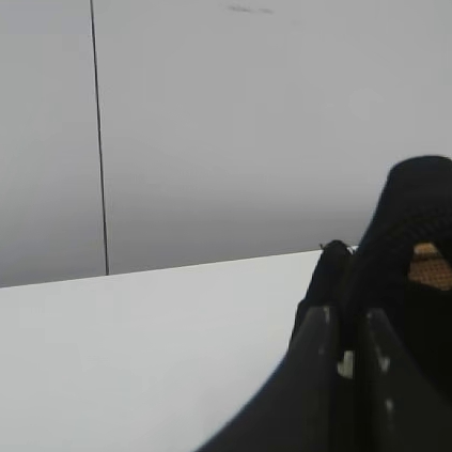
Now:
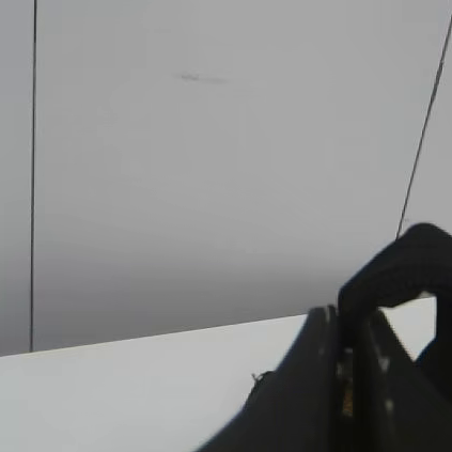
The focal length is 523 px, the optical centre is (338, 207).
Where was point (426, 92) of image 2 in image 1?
out of view
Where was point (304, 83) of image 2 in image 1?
[354, 12]
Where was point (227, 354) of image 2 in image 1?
[284, 279]
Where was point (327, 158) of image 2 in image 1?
[378, 91]
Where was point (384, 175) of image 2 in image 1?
[435, 108]
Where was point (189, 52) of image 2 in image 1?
out of view
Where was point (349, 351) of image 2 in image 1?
on the gripper
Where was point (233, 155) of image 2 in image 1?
[285, 88]
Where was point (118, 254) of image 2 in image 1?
[180, 187]
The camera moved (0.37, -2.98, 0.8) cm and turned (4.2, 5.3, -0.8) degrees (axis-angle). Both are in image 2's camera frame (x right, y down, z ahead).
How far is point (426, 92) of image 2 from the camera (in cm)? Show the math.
In image 1: out of view, so can't triangulate
Depth: about 57.0 cm
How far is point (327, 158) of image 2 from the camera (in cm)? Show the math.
In image 1: (378, 91)
Lens distortion: small
Corrected for the turn = (378, 91) rotated by (-4.2, -5.3, 0.8) degrees = (331, 131)
Parallax in y = 131 - 158 = -27 px
Pixels from centre = 131 - 207 = -76 px
Depth = (focal length * move down - pixels from centre * move ahead) / parallax = (523 * (-2.98) - (-76) * 0.8) / (-27) = (-1558.54 - (-60.8)) / (-27) = -1497.74 / (-27) = 55.5 cm
